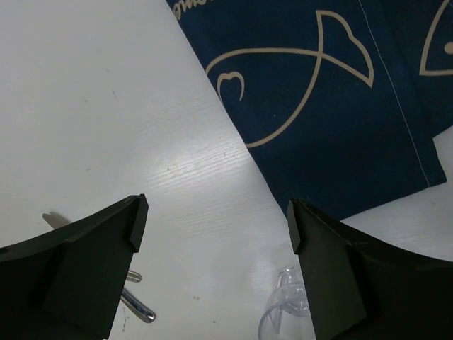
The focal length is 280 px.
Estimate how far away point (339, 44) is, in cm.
30.1
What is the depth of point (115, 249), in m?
0.117
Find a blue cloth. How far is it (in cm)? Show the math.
Position in the image: (321, 104)
Edge pixels: (233, 121), (398, 52)
Size in the image = sqrt((398 - 233)^2 + (121 - 52)^2) = 179 px
Real size: about 19.0 cm
Depth = focal length * real size / size in the image = 280 * 19.0 / 179 = 29.7 cm
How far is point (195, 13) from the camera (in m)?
0.322
